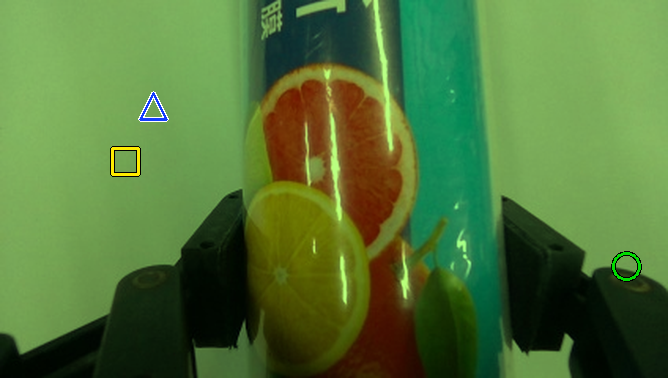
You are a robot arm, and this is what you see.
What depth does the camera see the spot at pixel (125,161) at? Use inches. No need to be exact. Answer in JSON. {"estimate_in": 4}
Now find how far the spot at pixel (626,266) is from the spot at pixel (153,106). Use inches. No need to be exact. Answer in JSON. {"estimate_in": 7}
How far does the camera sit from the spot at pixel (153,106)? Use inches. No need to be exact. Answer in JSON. {"estimate_in": 5}
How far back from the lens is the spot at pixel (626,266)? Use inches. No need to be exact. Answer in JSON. {"estimate_in": 5}
